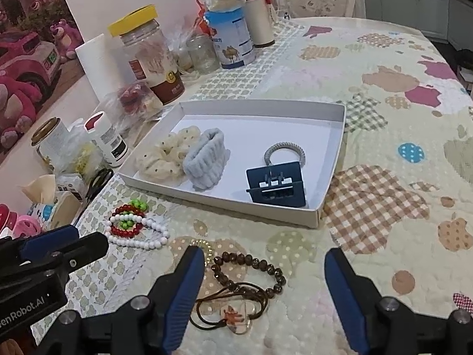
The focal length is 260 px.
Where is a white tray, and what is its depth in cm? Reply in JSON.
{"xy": [253, 125], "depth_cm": 44.0}
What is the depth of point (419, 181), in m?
0.30
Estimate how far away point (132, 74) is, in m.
0.56
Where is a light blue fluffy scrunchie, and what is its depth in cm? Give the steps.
Location: (206, 160)
Edges: (191, 182), (223, 139)
Span in the image = sqrt((223 - 191)^2 + (182 - 139)^2) = 54 px
Actual span: about 7.8 cm
Distance from the camera = focal length * actual span / span in the image = 260 * 7.8 / 54 = 37.6 cm
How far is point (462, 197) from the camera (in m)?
0.26
